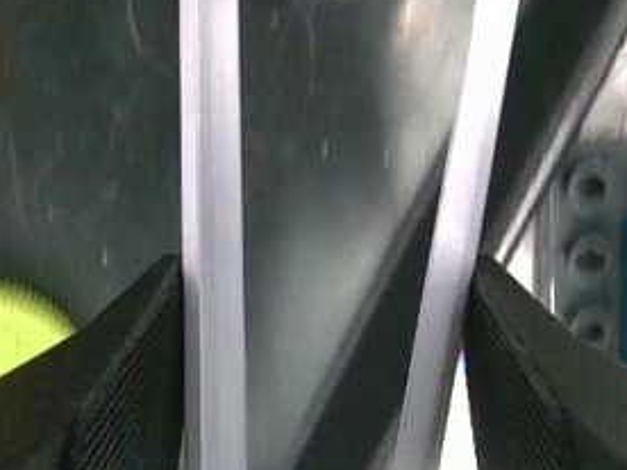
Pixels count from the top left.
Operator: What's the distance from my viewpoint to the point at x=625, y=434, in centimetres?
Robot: 7.9 centimetres.
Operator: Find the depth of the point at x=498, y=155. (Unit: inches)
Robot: 7.6 inches.
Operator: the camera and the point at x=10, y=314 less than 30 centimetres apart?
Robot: Yes.
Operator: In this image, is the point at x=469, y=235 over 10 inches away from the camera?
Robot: No.
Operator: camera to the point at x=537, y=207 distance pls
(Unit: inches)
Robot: 7.5 inches.
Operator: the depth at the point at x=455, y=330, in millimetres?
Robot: 139 millimetres.
